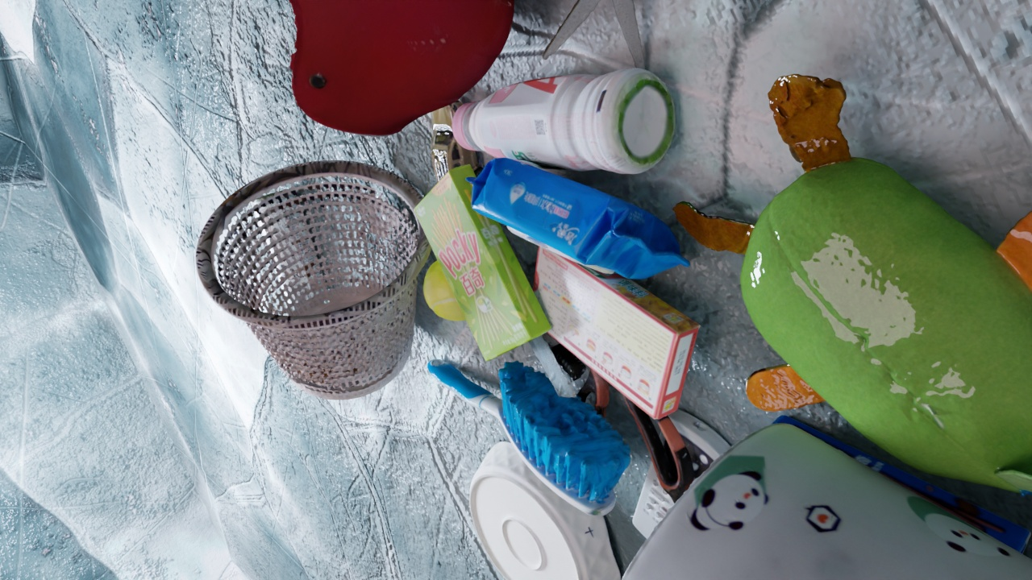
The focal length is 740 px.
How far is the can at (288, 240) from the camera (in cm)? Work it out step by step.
Endpoints: (295, 181), (294, 315)
Physical size ≈ 17.7 cm
Apparent size = √((295 - 294)² + (315 - 181)²) = 134 px
Distance from the camera = focal length · physical size / apparent size = 740 · 17.7 / 134 = 97.7 cm
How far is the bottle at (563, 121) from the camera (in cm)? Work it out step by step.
Endpoints: (452, 121), (674, 121)
Physical size ≈ 16.4 cm
Apparent size = 674 - 452 = 222 px
Distance from the camera = focal length · physical size / apparent size = 740 · 16.4 / 222 = 54.7 cm
